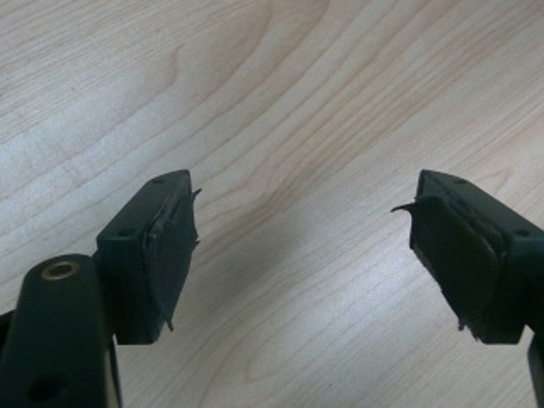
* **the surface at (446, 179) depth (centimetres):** 9.5
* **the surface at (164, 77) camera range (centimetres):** 15.8
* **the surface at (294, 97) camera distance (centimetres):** 16.6
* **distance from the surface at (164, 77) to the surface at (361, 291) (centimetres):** 12.4
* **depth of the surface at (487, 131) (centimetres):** 17.7
